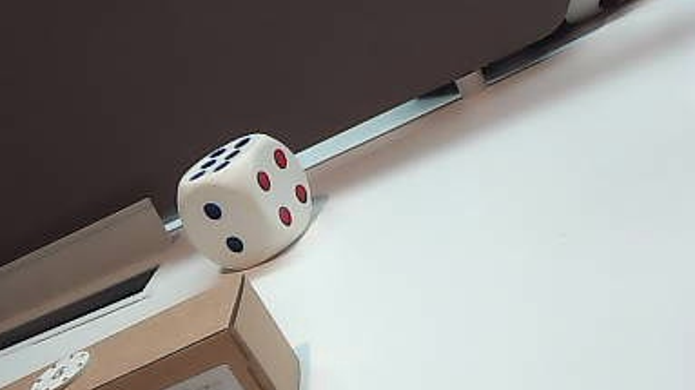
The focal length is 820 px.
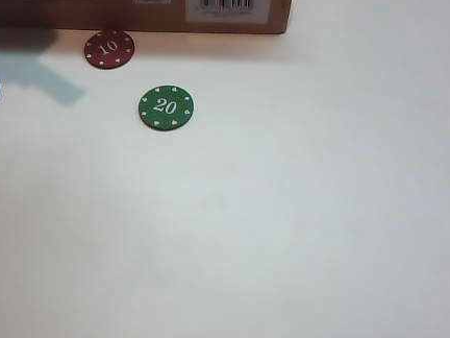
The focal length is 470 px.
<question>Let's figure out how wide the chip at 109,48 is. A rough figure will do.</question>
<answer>About 4 cm.</answer>
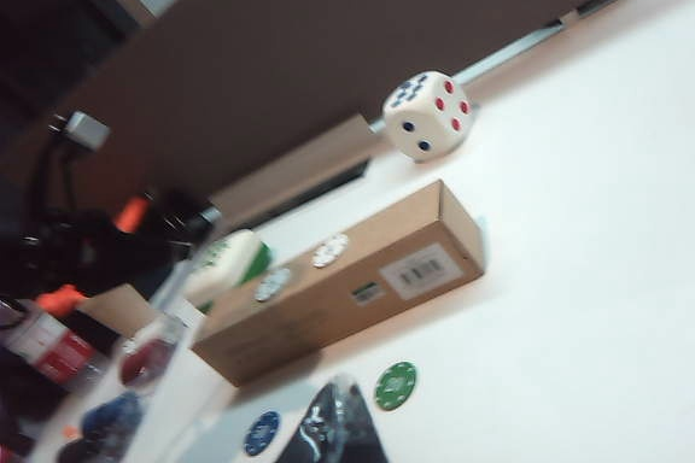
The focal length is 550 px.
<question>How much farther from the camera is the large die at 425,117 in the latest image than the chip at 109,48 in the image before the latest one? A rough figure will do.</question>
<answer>28 cm.</answer>
